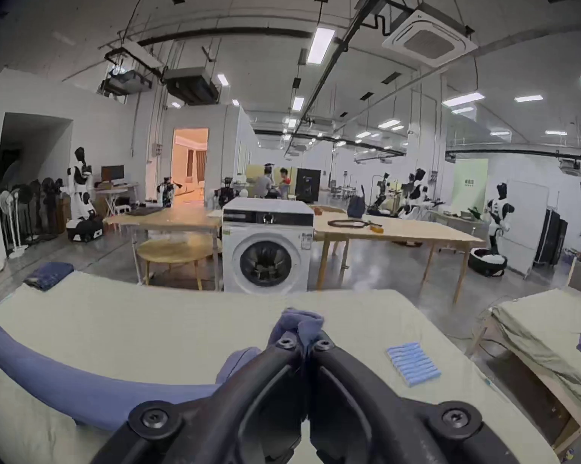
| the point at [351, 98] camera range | 323.9 in |
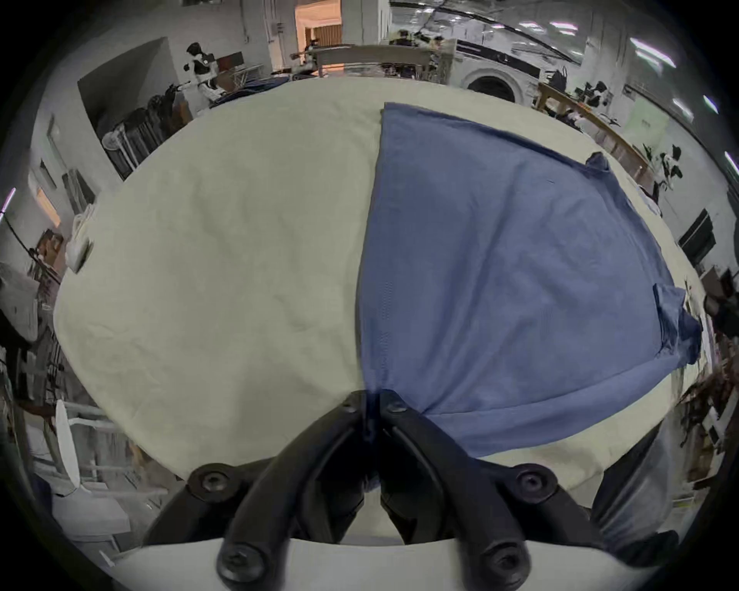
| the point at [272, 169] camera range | 8.1 in |
